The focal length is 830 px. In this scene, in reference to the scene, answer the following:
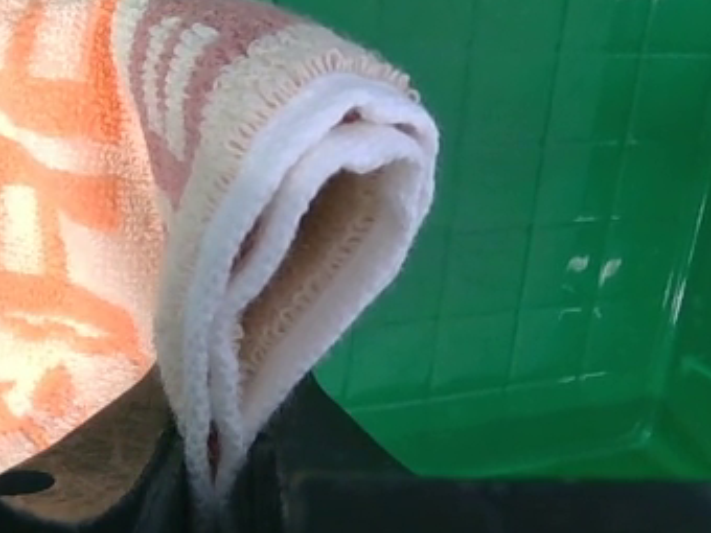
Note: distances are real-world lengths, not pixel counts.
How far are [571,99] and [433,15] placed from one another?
0.051 metres

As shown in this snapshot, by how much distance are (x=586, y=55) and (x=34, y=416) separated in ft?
0.556

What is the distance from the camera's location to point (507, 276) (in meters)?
0.247

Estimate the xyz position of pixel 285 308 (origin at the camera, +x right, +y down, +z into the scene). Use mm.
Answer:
(-9, 5, 102)

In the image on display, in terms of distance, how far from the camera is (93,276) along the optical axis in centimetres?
15.7

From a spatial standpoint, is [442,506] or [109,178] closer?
[442,506]

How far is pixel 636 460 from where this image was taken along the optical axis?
28.3cm

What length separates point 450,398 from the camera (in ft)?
0.837

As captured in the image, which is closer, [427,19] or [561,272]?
[427,19]

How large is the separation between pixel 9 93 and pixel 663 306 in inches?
8.37

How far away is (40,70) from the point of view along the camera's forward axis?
0.468ft

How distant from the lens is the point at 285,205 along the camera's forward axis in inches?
3.54

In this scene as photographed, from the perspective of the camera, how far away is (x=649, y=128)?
0.247 m

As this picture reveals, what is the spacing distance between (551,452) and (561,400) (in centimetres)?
1.7

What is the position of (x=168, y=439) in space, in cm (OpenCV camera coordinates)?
(-2.0, 1.8, 8.7)

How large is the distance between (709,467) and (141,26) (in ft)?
0.744

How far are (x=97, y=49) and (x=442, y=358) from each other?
0.146m

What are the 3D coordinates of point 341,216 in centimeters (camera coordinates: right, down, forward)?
(-0.2, -0.6, 10.3)

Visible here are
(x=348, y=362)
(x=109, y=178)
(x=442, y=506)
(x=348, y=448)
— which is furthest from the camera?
(x=348, y=362)

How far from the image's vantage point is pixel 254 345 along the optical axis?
100mm

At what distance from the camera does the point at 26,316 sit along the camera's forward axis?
16.2 centimetres

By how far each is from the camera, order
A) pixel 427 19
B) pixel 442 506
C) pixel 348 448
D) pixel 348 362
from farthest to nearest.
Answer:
pixel 348 362 > pixel 427 19 > pixel 348 448 > pixel 442 506

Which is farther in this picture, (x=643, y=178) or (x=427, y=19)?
(x=643, y=178)
